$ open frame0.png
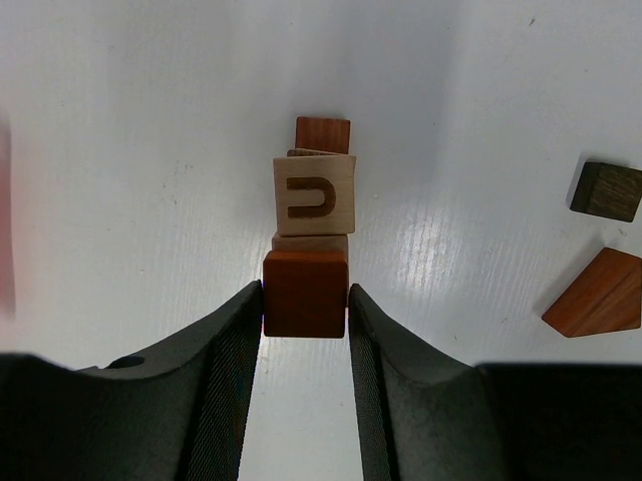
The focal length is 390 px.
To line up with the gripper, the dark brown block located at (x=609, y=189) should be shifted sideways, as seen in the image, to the left.
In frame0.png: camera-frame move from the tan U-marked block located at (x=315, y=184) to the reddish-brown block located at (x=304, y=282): 0.2 inches left, 1.4 inches down and 0.3 inches back
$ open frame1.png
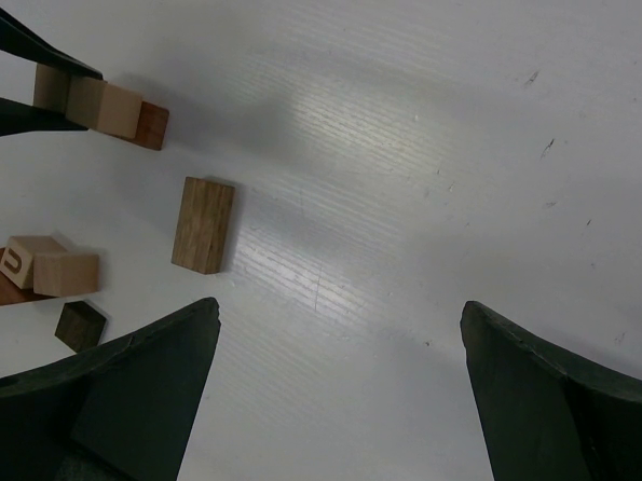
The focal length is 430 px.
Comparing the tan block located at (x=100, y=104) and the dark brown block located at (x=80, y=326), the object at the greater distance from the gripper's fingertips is the dark brown block.
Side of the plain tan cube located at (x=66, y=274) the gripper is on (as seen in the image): right
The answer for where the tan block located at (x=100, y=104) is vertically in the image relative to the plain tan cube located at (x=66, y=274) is up.
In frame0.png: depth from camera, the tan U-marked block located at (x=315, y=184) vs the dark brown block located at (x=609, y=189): closer
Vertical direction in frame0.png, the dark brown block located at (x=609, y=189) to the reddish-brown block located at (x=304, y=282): down.
